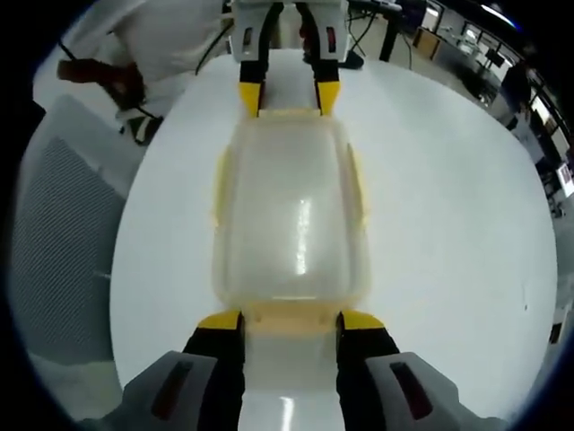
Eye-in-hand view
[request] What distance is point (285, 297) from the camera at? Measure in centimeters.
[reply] ~12.4 centimeters
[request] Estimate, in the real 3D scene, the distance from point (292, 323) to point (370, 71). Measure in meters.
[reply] ~0.373 meters
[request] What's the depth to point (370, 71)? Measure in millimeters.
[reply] ~230 millimeters
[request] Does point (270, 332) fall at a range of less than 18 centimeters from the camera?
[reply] yes
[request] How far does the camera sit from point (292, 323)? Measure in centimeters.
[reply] ~11.2 centimeters
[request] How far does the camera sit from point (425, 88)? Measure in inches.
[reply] ~9.0 inches
